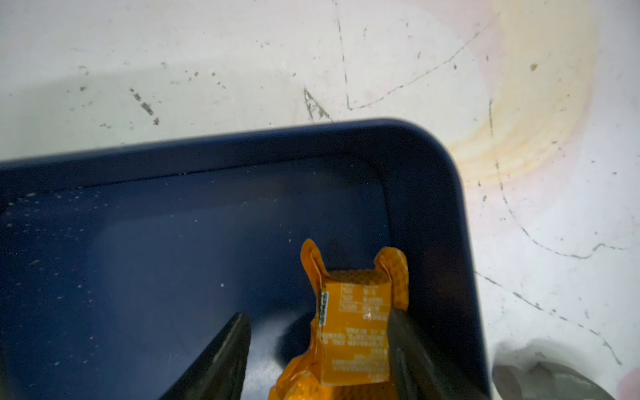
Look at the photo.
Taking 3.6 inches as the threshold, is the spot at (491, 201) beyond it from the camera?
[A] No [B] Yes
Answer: B
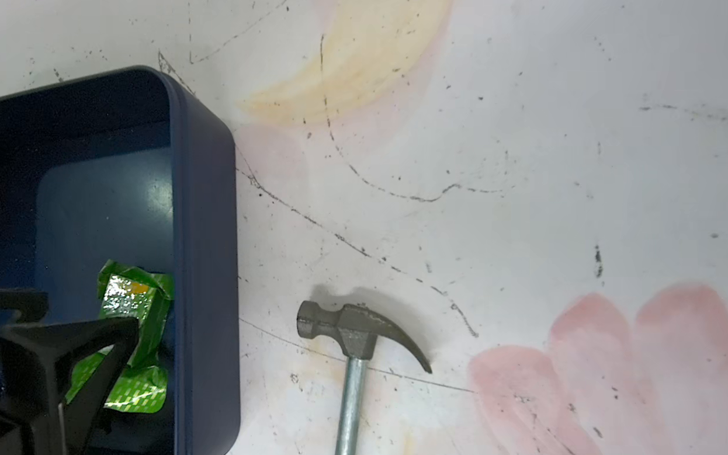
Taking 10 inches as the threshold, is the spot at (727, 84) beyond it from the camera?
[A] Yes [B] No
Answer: B
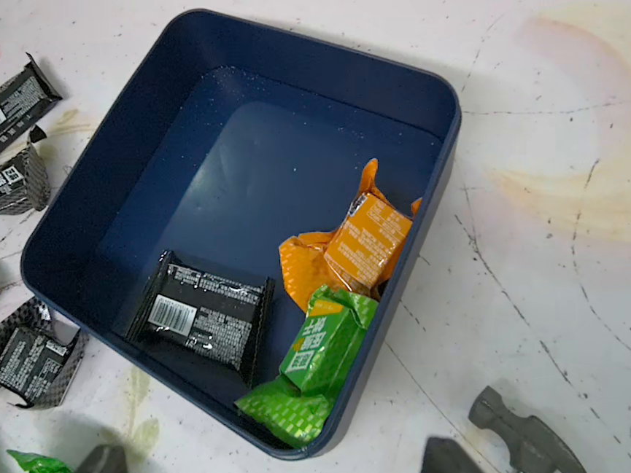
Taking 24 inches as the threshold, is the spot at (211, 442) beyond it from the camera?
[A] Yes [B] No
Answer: B
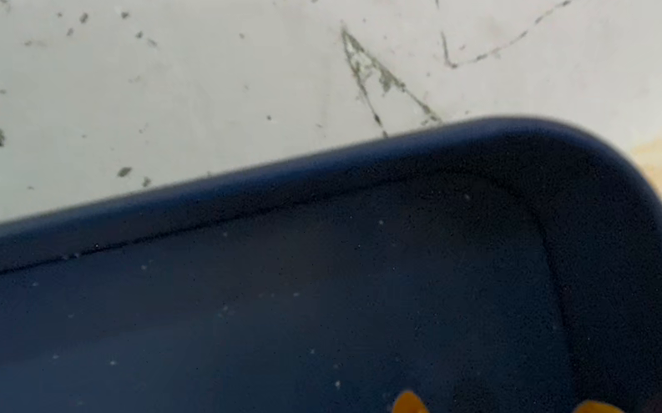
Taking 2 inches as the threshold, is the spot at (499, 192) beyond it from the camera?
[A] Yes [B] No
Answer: A
